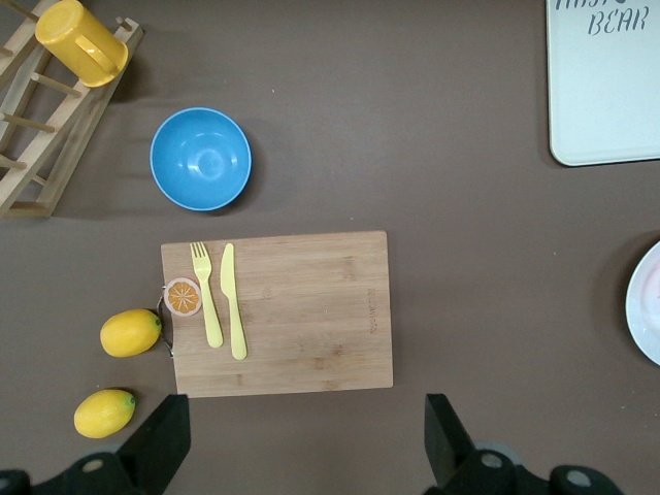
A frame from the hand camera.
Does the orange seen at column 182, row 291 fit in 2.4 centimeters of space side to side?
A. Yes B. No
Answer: B.
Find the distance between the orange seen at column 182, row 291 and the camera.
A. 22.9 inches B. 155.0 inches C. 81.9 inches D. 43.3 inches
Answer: A.
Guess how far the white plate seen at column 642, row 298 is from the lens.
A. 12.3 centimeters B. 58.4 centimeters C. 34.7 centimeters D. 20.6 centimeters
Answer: B.
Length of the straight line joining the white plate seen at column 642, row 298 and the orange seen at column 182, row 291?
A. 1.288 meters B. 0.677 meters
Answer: B.
